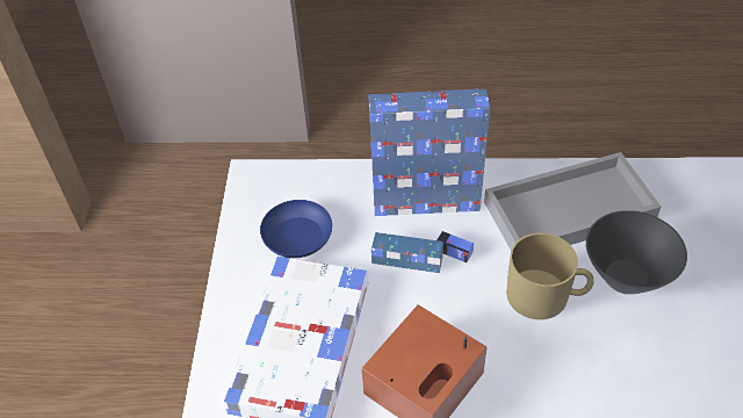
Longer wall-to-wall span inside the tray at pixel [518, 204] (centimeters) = 23.0
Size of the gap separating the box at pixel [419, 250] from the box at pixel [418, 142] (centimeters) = 6.4
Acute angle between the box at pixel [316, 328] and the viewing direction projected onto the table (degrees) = 15
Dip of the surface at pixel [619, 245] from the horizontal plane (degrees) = 59
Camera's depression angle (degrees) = 49
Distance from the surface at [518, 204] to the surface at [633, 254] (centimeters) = 19.9
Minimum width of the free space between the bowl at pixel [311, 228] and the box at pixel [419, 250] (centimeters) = 7.0
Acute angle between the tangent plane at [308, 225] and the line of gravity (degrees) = 89
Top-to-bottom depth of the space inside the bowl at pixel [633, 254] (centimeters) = 7.0
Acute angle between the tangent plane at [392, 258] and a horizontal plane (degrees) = 89
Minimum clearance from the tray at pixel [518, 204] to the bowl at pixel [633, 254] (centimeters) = 2.9
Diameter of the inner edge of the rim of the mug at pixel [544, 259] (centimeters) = 9.1
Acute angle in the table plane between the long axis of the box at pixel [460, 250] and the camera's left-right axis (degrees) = 28
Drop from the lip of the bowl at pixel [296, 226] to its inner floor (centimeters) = 2.3
